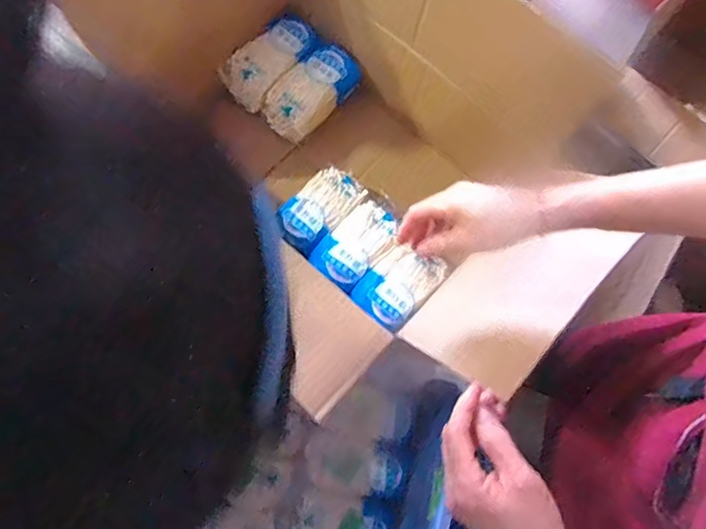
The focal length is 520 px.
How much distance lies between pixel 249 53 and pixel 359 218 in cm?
31.9

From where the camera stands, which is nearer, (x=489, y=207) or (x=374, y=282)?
(x=489, y=207)

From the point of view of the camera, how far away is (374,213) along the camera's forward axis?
30.35 inches

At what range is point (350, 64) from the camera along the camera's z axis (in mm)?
833

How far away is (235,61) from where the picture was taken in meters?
0.810

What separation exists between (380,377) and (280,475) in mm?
222

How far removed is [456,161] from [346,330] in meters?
0.392

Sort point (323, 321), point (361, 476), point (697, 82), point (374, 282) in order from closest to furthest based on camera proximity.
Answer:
1. point (323, 321)
2. point (374, 282)
3. point (361, 476)
4. point (697, 82)

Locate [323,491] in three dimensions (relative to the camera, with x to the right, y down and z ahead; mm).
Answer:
(-46, 362, 838)

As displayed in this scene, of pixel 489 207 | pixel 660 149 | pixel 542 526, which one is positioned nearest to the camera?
pixel 542 526

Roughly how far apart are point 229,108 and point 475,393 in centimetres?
65.4

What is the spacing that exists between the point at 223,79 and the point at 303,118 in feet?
0.463

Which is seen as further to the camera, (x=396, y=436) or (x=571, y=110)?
(x=396, y=436)

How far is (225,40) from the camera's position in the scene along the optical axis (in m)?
0.834

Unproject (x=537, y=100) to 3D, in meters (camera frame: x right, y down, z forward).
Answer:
(0.266, -0.237, 0.754)

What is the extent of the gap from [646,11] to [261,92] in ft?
3.944

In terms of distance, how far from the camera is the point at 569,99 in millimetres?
734

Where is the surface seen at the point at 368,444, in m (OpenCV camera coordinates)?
(0.025, 0.287, 0.839)

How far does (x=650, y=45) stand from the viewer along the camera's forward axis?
1392 millimetres

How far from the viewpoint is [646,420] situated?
1.870 ft

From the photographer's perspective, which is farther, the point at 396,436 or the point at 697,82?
the point at 697,82

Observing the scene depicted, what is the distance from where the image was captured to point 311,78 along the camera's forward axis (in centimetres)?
80.4

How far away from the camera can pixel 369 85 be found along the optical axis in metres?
0.860
